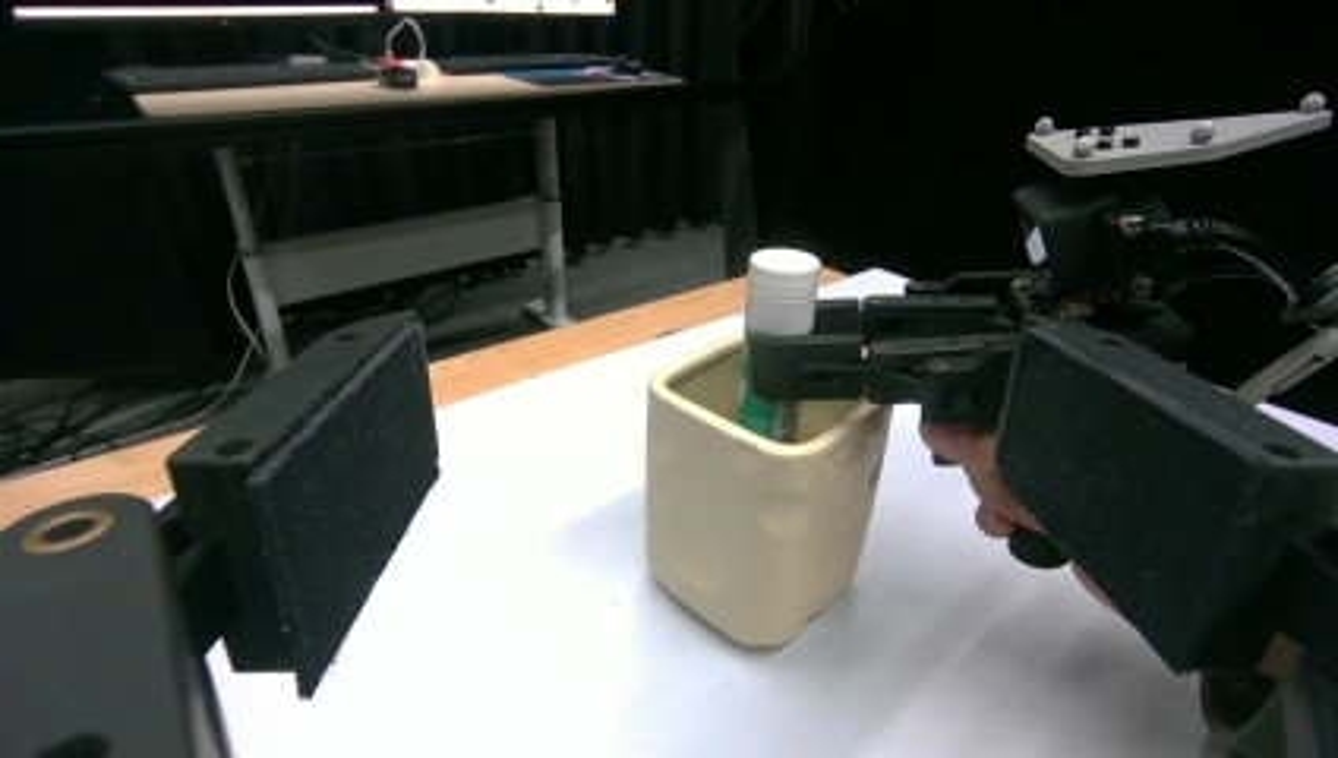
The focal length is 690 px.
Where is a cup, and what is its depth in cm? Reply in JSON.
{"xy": [758, 522], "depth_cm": 25.3}
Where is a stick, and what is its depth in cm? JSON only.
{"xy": [781, 307], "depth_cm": 25.9}
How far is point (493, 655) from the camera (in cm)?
29.1
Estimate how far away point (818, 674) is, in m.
0.285
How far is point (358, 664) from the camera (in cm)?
28.5
